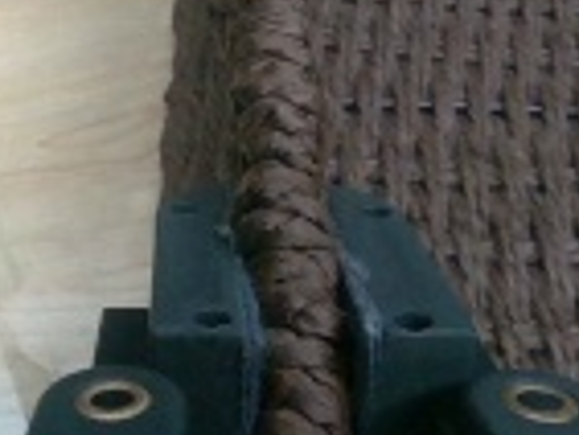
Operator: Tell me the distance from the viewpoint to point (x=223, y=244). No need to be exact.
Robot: 0.10 meters
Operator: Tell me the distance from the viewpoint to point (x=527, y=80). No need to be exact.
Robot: 0.27 meters
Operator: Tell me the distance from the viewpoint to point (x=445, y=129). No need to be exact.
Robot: 0.26 meters
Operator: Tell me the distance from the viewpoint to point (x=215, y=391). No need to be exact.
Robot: 0.08 meters
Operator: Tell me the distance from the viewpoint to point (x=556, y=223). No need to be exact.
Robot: 0.24 meters
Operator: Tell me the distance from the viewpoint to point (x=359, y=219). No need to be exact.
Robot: 0.10 meters
